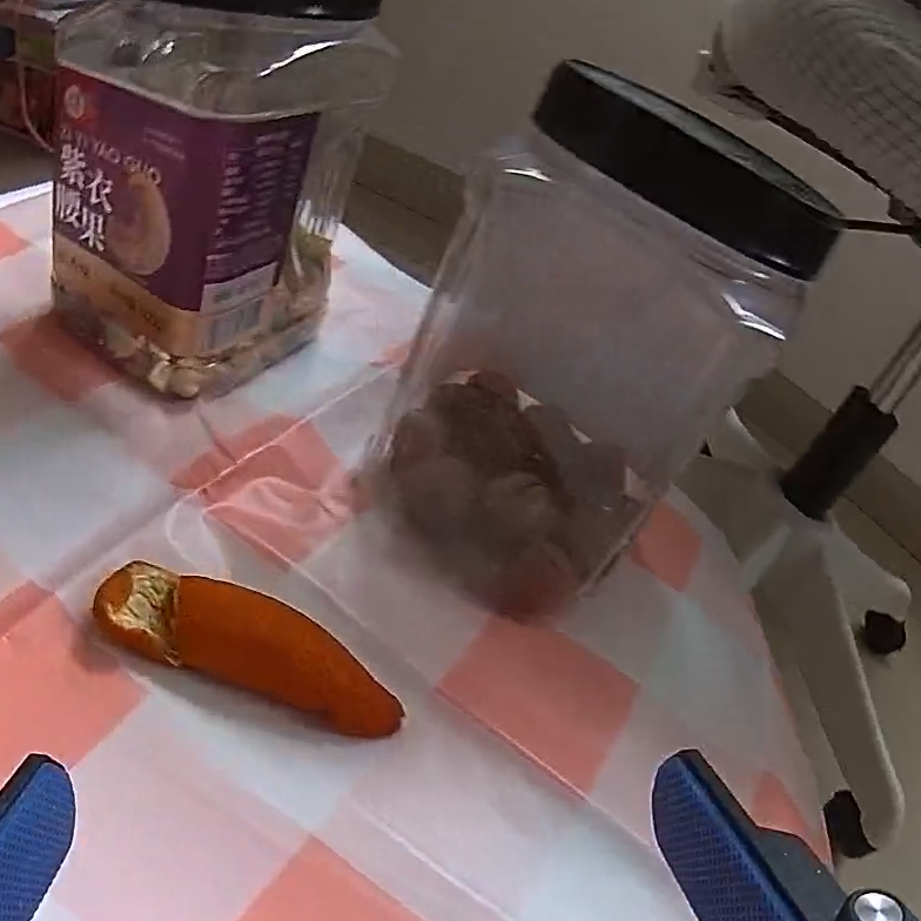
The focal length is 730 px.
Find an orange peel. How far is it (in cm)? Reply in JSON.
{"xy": [241, 649], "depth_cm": 18.8}
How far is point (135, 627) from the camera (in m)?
0.189
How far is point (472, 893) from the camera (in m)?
0.177
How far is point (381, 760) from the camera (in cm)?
19.5
